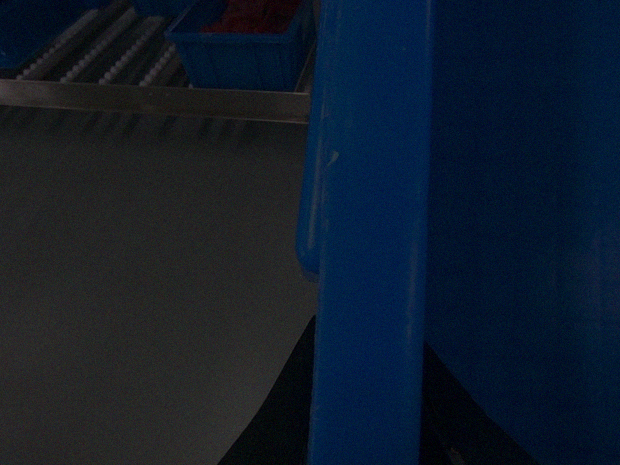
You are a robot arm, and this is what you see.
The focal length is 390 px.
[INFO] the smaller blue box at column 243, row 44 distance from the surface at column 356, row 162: 112.6 cm.
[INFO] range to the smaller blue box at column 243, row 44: 104.3 cm.
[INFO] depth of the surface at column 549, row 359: 19.5 cm.
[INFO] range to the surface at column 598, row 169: 20.9 cm.
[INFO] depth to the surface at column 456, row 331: 20.4 cm.
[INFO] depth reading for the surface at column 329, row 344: 6.1 cm.
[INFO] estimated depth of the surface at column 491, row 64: 22.6 cm.
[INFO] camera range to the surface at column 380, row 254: 6.2 cm.
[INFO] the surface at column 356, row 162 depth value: 6.4 cm.
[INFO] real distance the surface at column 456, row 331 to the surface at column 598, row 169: 11.7 cm.
